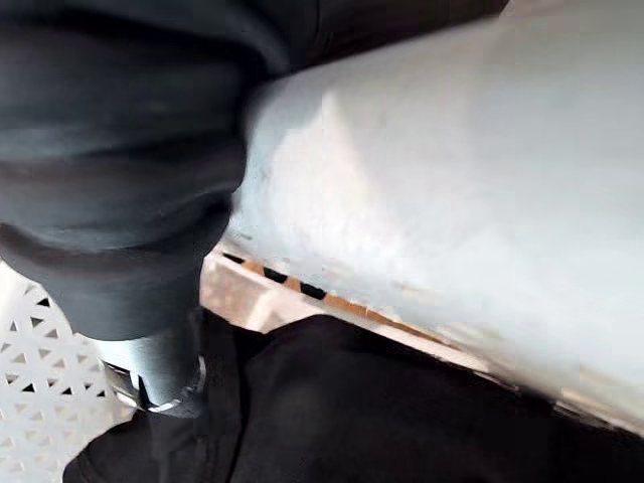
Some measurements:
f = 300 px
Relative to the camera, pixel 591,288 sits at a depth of 4cm.
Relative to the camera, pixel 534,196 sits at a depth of 4cm.
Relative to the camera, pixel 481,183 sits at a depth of 4cm.
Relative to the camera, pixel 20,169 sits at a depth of 4cm.
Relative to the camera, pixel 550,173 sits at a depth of 3cm.
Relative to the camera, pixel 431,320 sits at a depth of 6cm.
